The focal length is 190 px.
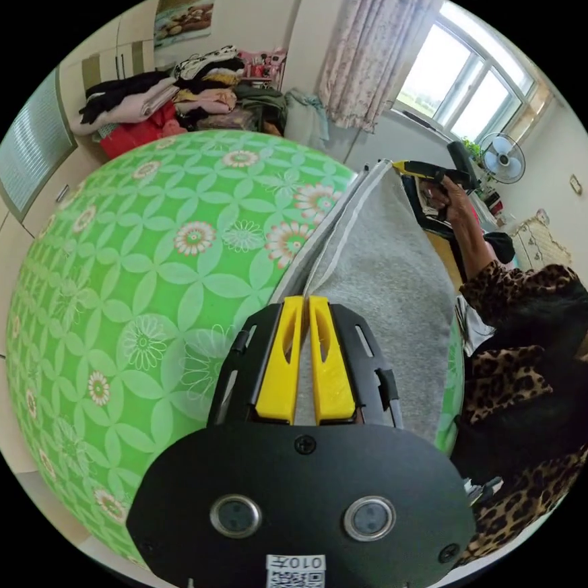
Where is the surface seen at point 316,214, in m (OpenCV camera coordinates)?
(0.047, -0.164, 0.371)

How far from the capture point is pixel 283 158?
437 millimetres

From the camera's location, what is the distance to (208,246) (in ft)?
0.985

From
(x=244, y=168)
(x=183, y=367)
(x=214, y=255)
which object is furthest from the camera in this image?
(x=244, y=168)

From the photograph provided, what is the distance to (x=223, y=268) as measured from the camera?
291 mm

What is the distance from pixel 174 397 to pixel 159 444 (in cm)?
7.9

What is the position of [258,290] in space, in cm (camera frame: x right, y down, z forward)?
(-5.5, -0.5, 28.8)

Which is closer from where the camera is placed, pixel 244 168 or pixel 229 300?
pixel 229 300

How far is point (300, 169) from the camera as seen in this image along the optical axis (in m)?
0.429

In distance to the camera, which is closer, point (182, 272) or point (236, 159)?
point (182, 272)

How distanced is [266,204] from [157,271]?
24.0cm

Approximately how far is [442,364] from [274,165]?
0.586 metres

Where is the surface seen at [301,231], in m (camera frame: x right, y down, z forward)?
(0.014, -0.118, 0.347)

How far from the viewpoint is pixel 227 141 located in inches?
17.32

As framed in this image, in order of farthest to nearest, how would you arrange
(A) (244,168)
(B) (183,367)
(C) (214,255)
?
(A) (244,168)
(C) (214,255)
(B) (183,367)

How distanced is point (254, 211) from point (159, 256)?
19.6 centimetres

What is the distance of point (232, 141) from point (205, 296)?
499mm

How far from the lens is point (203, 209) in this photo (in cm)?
32.8

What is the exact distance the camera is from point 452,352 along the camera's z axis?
0.316 m

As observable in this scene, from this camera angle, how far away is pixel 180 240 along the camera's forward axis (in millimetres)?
295

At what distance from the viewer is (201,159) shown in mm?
390

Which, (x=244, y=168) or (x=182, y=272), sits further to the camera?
(x=244, y=168)

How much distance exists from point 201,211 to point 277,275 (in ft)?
0.666
